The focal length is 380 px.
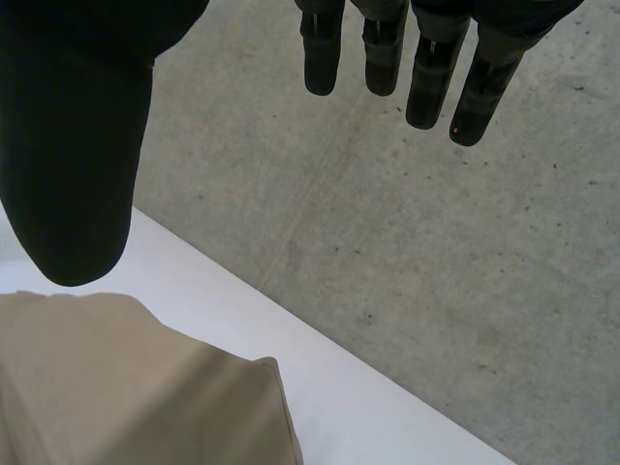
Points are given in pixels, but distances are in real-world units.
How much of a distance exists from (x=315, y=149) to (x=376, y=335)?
362 millimetres

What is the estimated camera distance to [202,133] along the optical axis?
2.636 feet

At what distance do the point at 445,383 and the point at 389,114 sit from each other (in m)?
0.48

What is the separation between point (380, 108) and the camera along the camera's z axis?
0.68 metres

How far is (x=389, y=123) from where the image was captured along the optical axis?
0.68 m

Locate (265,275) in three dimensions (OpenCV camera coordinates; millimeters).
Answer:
(-81, 92, 759)

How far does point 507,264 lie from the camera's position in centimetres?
61.9

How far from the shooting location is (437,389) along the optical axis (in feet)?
2.15

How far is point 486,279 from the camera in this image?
0.63 metres

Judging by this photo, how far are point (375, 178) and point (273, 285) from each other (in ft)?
0.93

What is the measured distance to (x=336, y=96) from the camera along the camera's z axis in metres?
0.71

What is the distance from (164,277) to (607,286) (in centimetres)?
70.2

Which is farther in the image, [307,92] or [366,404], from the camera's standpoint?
[307,92]

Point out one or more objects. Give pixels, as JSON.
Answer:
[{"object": "cloth", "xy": [137, 388]}]

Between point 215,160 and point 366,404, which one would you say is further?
point 215,160

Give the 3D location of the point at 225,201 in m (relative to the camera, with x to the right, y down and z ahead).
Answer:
(-0.167, -0.059, 0.787)

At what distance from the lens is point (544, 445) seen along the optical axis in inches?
23.72
